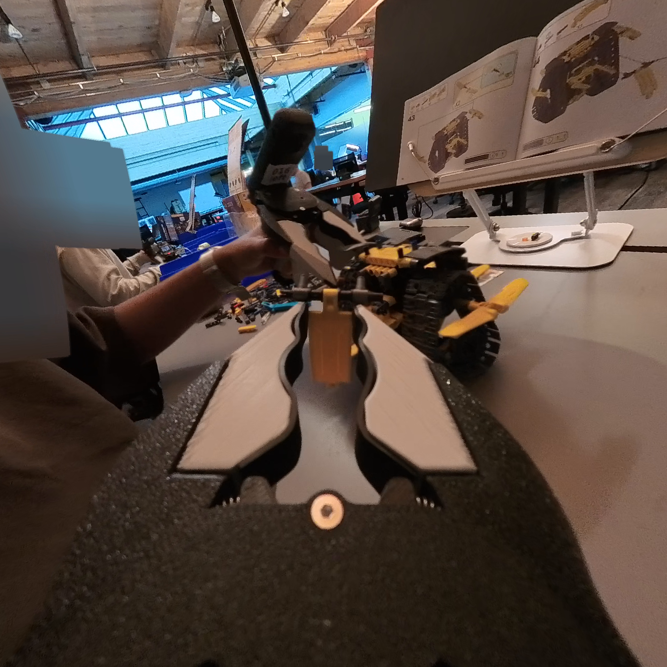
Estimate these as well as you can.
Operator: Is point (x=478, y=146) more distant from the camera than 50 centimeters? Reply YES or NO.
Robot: NO
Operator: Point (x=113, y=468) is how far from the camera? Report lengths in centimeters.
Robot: 24.0 centimeters
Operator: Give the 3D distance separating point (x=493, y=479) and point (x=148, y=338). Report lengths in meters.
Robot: 0.466 meters
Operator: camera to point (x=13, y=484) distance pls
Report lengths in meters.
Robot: 0.189 meters
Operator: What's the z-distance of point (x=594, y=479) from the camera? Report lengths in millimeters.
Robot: 172 millimeters
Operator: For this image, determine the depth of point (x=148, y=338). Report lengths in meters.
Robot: 0.412 meters
